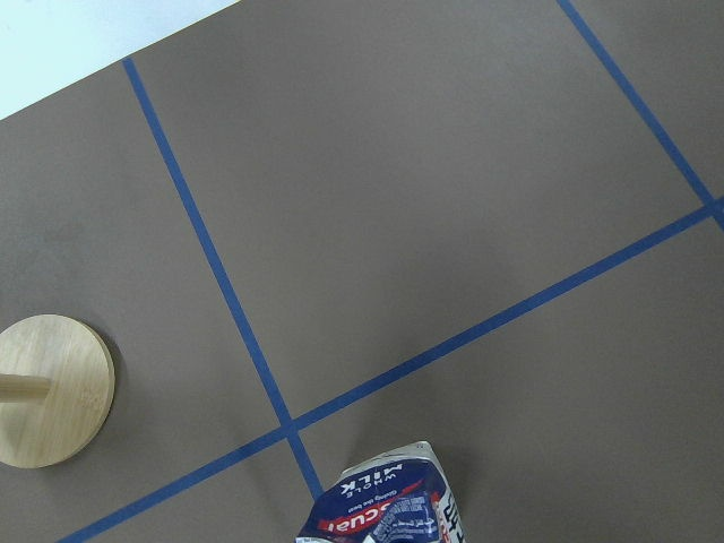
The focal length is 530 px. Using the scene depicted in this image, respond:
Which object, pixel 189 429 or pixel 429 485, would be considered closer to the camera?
pixel 429 485

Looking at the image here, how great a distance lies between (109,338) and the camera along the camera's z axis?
0.461 m

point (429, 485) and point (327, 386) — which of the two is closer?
point (429, 485)

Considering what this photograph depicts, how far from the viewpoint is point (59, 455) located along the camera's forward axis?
16.90 inches

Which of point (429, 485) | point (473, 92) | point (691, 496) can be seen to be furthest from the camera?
point (473, 92)

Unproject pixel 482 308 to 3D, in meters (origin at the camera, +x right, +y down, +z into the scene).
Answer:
(0.100, 0.028, 0.439)

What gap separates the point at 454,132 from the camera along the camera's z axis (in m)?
0.477

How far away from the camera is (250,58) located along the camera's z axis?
0.513 meters

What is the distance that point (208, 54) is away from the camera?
0.518 metres

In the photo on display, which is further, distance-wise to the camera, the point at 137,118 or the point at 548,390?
the point at 137,118

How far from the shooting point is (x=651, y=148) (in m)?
0.457

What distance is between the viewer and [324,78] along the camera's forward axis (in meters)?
0.501

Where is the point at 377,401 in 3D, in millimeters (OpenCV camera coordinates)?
(12, 103, 429)

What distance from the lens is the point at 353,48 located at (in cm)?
50.6

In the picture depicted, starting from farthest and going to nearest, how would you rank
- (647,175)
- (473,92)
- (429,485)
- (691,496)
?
(473,92) → (647,175) → (691,496) → (429,485)

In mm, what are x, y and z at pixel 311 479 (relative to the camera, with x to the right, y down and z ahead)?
(-41, 163, 420)

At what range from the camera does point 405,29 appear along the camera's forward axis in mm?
505

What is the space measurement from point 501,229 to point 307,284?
174mm

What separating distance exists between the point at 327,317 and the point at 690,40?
1.360ft

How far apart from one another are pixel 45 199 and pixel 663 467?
1.906 feet

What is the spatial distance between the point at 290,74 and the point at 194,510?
397mm

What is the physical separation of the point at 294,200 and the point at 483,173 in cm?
17.0

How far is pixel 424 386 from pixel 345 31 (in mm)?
344
